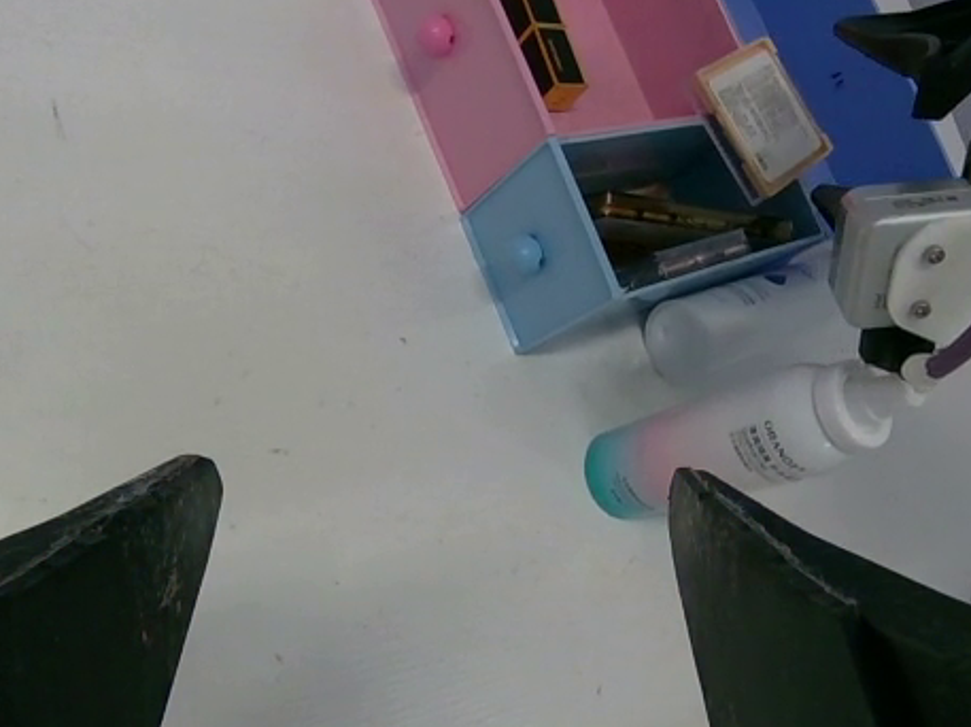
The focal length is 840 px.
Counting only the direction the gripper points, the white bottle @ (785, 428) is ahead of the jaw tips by 10.4 cm.
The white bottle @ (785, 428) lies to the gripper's right.
